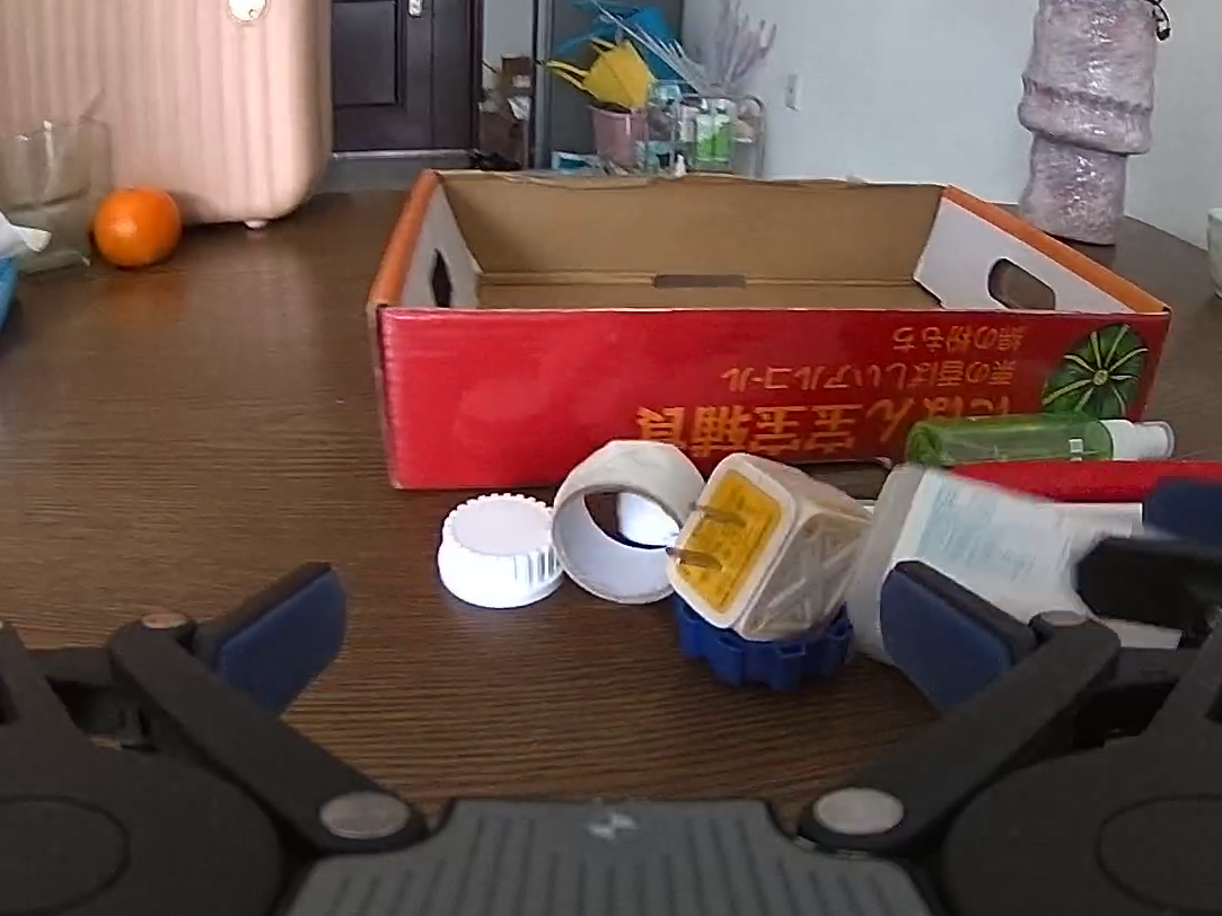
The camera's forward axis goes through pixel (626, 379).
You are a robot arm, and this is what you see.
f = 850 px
Operator: How many centimeters is the yellow-faced plug adapter from the camera along each axis? The axes are x right, y down, z forward; give signed x, y, z.
Robot: [3.6, 4.6, 20.7]
